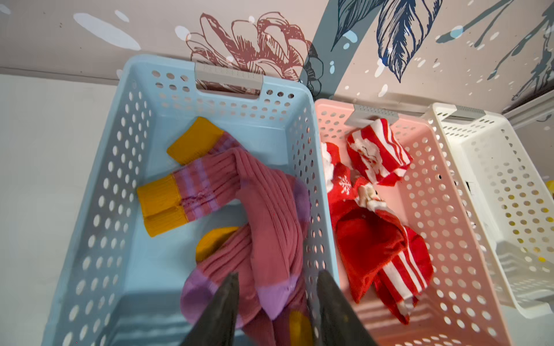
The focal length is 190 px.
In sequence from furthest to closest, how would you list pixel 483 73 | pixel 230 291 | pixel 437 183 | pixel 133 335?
pixel 483 73, pixel 437 183, pixel 133 335, pixel 230 291

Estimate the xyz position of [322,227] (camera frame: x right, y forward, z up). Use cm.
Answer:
(4.8, 20.2, -5.7)

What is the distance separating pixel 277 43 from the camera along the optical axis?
0.990 ft

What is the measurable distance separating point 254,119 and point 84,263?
0.768 ft

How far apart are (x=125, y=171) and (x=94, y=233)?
64 mm

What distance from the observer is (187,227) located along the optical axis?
238 mm

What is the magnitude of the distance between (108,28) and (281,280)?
0.35 metres

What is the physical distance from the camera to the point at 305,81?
1.203 feet

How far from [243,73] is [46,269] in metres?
0.28

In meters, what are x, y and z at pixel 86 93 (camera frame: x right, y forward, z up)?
(-0.253, 0.259, 0.094)

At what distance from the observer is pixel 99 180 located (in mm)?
160

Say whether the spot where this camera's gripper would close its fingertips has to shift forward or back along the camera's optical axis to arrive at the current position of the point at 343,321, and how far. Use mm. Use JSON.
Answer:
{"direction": "back", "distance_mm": 31}

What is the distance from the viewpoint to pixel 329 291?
78 millimetres

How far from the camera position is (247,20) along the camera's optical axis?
0.874 ft

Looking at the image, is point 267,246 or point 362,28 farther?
point 362,28

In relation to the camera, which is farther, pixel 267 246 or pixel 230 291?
pixel 267 246

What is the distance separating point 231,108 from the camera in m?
0.28

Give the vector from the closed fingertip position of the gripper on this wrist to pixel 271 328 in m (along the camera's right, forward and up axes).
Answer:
(-0.004, 0.085, -0.089)

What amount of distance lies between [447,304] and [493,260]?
3.18 inches

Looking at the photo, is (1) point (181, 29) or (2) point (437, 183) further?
(2) point (437, 183)

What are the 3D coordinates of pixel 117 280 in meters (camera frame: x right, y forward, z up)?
(-0.152, 0.187, -0.100)

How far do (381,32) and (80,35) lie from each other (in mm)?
430

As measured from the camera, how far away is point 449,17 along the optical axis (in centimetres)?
31.0

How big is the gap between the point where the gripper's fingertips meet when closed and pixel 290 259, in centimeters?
9.3

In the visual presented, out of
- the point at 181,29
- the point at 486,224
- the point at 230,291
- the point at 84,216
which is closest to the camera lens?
the point at 230,291

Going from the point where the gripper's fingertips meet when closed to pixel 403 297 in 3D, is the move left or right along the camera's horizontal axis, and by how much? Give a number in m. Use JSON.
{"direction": "right", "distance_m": 0.153}

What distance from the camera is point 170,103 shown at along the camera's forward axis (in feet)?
0.85
